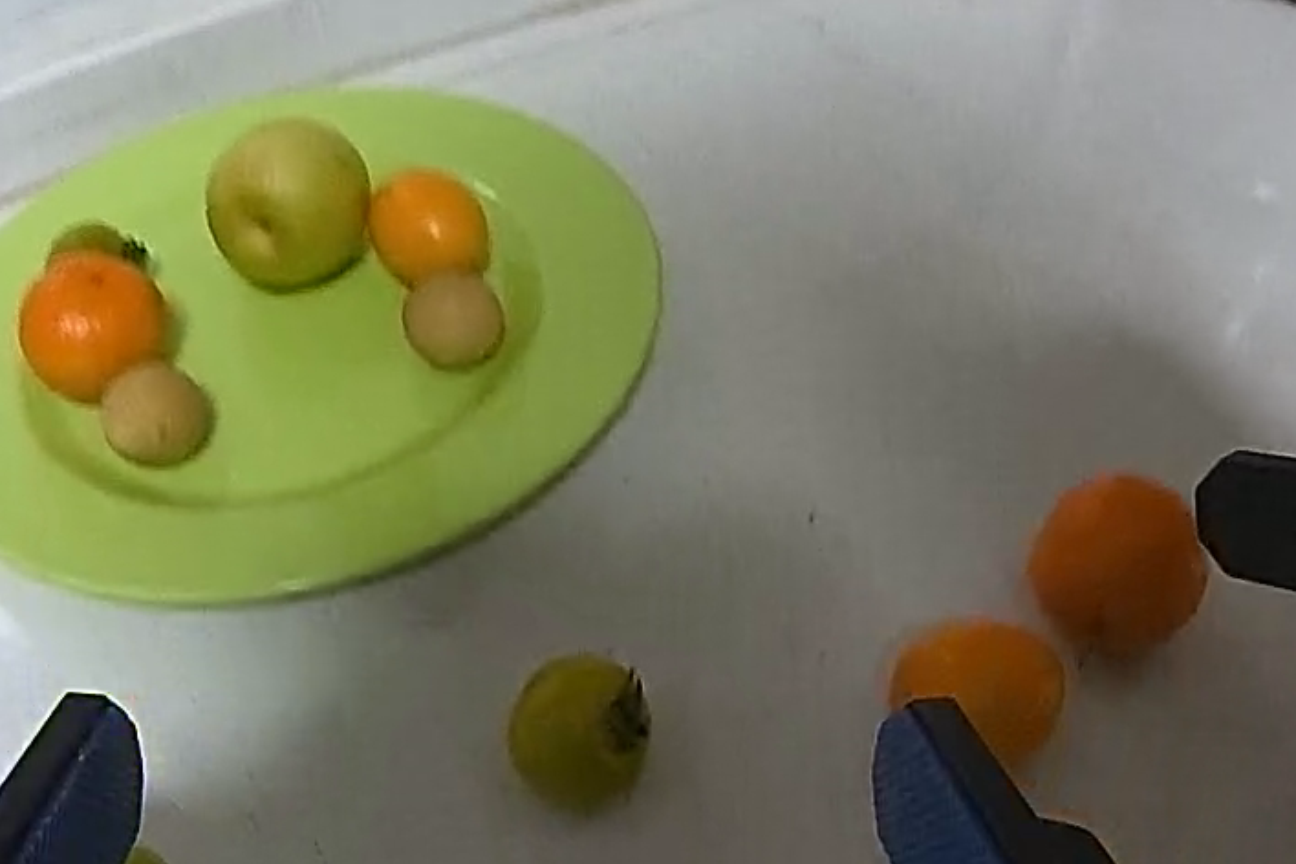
Which way should the green plate at (x=352, y=462) be pushed to move it toward the middle of the photo, left or right?
Answer: Right
If the image centre were the origin and the x-axis pointed right, would the green plate at (x=352, y=462)'s x value be negative or positive?
Answer: Negative
